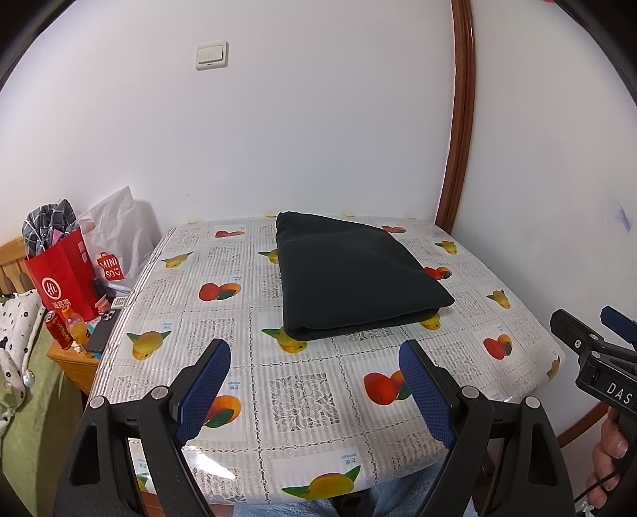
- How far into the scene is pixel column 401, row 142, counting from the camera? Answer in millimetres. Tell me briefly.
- About 670 mm.
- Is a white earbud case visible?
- no
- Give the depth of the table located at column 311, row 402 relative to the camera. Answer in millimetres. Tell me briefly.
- About 282 mm from the camera.
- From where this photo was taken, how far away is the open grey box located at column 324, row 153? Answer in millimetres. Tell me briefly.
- The camera can't see the open grey box from here.
